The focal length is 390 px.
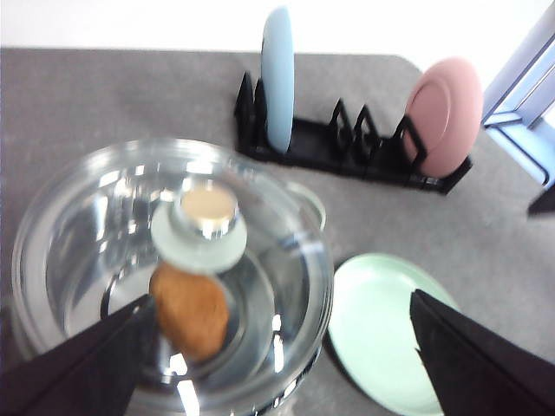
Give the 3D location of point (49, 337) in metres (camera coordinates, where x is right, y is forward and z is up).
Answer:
(-0.151, 0.250, -0.082)

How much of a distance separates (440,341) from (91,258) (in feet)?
1.128

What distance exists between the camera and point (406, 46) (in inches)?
43.47

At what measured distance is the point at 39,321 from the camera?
254 millimetres

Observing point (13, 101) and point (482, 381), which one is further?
point (13, 101)

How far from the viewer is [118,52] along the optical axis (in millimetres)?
699

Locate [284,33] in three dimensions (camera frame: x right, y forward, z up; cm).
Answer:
(-0.6, 50.3, 22.1)

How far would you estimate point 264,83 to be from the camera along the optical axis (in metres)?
0.576

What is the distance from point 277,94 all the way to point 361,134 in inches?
8.48

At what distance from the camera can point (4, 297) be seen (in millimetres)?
381

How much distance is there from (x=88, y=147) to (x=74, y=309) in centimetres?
26.3

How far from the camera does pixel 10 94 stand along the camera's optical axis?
1.808ft

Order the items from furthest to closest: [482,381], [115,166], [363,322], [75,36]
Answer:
1. [75,36]
2. [363,322]
3. [115,166]
4. [482,381]

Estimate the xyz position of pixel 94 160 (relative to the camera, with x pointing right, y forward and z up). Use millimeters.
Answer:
(-166, 337, 40)

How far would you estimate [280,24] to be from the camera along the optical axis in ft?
1.664

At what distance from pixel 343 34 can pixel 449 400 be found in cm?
98.6

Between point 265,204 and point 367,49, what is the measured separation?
803 mm

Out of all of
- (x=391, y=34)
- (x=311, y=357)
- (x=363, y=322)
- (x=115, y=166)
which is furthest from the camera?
(x=391, y=34)

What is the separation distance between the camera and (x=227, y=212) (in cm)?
28.0

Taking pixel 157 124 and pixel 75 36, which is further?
pixel 75 36

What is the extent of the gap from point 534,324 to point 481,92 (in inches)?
14.29

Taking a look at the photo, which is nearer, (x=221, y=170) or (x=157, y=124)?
(x=221, y=170)

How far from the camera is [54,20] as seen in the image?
61.6cm
